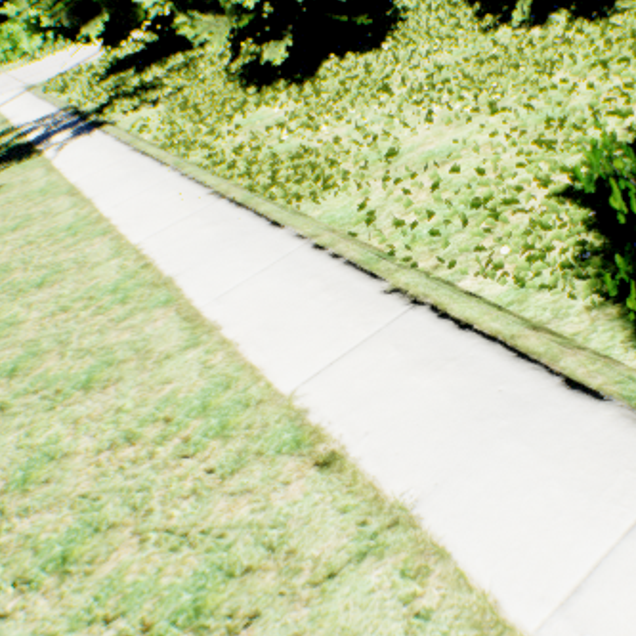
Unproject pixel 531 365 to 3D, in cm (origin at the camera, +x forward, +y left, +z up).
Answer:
(344, -127, -28)

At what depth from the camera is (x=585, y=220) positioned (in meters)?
4.51

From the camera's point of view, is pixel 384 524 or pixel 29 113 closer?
pixel 384 524

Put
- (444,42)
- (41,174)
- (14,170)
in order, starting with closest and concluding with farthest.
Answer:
(444,42)
(41,174)
(14,170)

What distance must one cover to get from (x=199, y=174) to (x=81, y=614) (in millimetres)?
6359

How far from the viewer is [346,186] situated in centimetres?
676

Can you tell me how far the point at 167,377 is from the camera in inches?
193

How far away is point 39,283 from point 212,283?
2653 millimetres

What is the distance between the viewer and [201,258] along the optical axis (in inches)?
254

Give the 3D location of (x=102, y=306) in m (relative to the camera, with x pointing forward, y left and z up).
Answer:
(6.39, 2.01, 0.12)

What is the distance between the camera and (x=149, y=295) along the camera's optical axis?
620cm

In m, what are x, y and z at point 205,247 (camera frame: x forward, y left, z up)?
(6.66, 1.10, 0.74)

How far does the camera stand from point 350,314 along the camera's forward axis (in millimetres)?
4624

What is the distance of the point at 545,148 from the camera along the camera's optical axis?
19.1 feet

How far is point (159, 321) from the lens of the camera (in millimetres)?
5679

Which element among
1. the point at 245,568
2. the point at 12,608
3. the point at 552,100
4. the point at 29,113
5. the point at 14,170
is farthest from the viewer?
the point at 29,113

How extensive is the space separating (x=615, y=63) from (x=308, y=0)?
5993 mm

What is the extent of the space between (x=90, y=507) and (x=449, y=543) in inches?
91.7

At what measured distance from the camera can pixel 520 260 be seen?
439cm

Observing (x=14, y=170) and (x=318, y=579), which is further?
(x=14, y=170)

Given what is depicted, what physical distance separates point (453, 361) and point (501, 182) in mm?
2496

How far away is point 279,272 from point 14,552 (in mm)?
2794

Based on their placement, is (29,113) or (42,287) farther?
(29,113)
